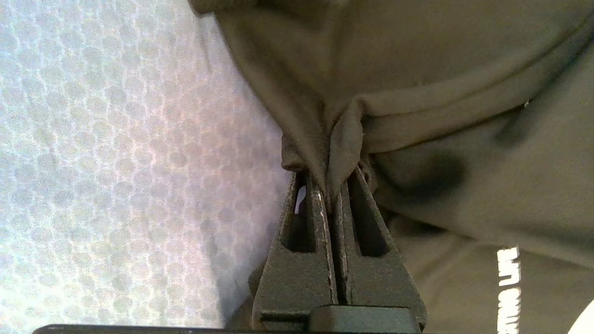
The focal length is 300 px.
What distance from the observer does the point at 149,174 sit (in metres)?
0.118

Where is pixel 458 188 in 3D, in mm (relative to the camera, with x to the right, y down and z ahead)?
(66, 7, 124)

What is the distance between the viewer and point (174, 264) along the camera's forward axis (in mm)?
123

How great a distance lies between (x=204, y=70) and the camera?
0.114 meters

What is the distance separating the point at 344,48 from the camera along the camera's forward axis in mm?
117

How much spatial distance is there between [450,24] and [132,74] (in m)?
0.124

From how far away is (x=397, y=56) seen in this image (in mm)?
121

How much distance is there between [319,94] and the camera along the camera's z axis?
0.400ft

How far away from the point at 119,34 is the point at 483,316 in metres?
0.195

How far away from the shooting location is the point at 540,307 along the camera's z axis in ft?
0.467

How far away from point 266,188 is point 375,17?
78 millimetres

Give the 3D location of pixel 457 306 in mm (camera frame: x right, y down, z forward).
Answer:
(74, 62, 139)

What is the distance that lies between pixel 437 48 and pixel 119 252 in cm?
15.2

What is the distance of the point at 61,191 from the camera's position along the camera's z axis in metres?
0.116

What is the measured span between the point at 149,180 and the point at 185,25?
0.060 m

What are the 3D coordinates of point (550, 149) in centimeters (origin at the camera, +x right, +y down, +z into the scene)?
(10.7, -0.9, 12.6)

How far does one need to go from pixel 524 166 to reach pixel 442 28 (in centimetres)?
6.7

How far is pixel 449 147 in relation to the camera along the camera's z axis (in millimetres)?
125
